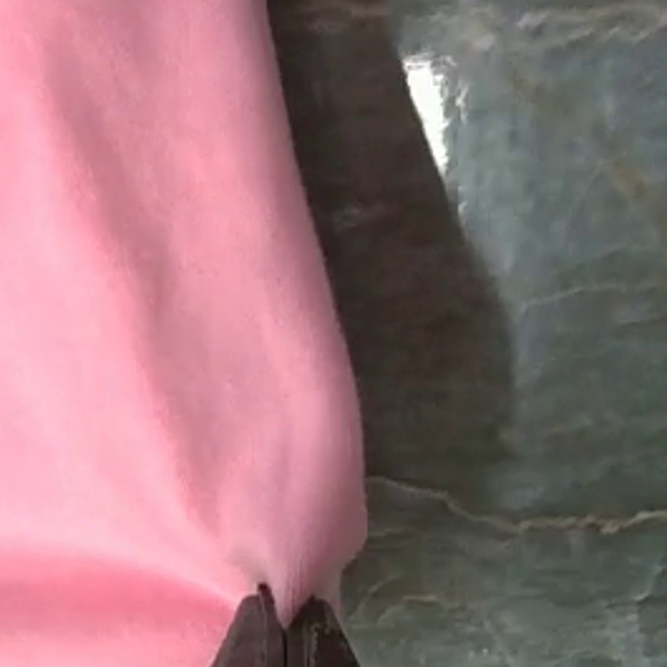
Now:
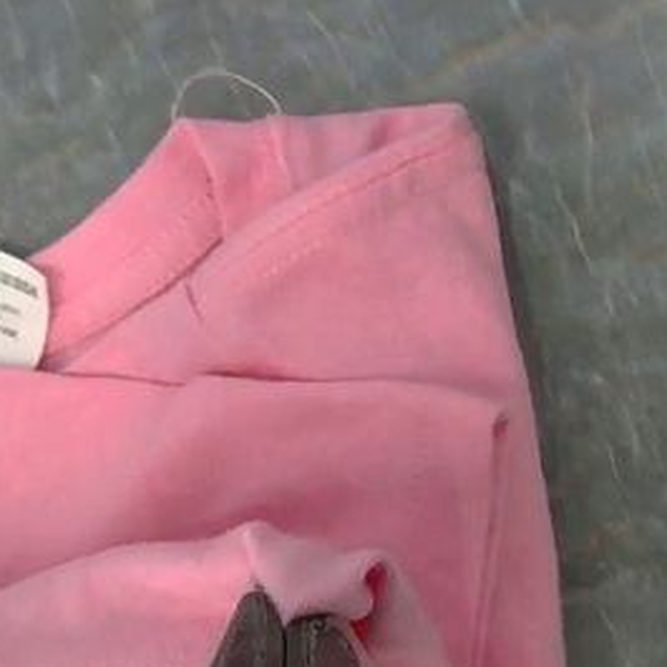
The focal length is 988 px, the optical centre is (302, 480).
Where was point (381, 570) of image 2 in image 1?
moved
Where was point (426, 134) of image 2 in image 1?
out of view
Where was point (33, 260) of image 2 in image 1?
out of view
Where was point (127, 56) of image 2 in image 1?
out of view
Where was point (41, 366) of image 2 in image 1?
out of view
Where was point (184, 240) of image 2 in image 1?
out of view
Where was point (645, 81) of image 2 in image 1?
out of view
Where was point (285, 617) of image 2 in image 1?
on the gripper
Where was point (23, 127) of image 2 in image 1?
out of view
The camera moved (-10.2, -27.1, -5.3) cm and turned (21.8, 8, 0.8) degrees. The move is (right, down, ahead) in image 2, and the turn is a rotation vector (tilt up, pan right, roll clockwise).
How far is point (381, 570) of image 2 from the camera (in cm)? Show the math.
Match in image 1: it moved, so can't triangulate
Depth by eye ≈ 16.3 cm
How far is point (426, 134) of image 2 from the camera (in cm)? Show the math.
Match in image 1: out of view, so can't triangulate
Depth by eye ≈ 20.8 cm
